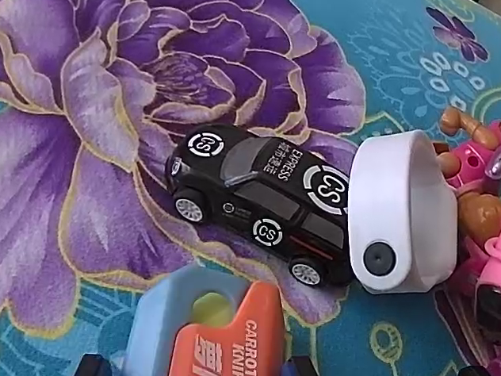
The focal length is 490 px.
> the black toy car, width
33 millimeters
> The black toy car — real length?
62 millimeters
